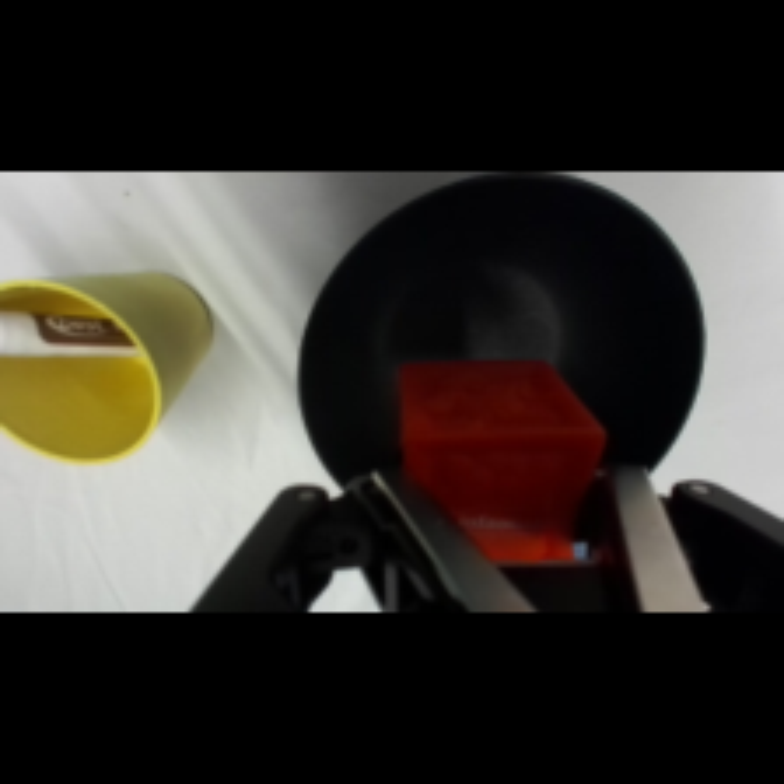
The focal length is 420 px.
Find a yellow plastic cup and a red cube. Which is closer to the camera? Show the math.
Yellow plastic cup: at (96, 369), depth ≈ 23.7 cm
Red cube: at (498, 439), depth ≈ 10.9 cm
Compare the depths: 10.9 < 23.7
Closer to the camera: red cube
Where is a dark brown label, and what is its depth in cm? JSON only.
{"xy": [68, 327], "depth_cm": 20.1}
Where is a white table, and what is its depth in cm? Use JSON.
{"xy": [211, 526], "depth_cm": 30.1}
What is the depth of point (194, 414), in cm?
26.6
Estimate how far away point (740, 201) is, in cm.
21.2
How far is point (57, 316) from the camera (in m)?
0.200
